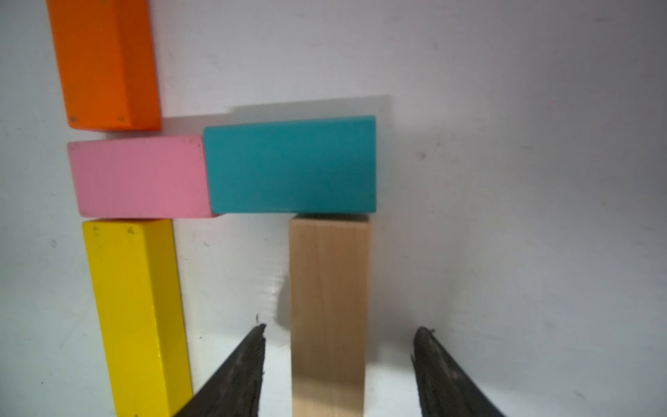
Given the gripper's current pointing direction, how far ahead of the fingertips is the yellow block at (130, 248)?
Looks like 1.6 centimetres.
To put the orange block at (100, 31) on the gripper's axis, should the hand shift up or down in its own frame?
Shift up.
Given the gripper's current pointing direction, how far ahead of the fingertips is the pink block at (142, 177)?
Looks like 2.0 centimetres.
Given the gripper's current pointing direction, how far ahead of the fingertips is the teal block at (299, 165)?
Looks like 1.4 centimetres.
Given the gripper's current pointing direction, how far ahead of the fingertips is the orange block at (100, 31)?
Looks like 3.5 centimetres.
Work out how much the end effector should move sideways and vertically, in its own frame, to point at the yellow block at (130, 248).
You'd move 8.8 centimetres left and 3.1 centimetres up.
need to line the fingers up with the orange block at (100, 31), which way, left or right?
Looks like left.
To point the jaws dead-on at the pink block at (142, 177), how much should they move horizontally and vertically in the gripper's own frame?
Go 7.7 centimetres left and 5.8 centimetres up.
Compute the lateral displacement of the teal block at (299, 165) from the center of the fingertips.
1.6 centimetres left, roughly.
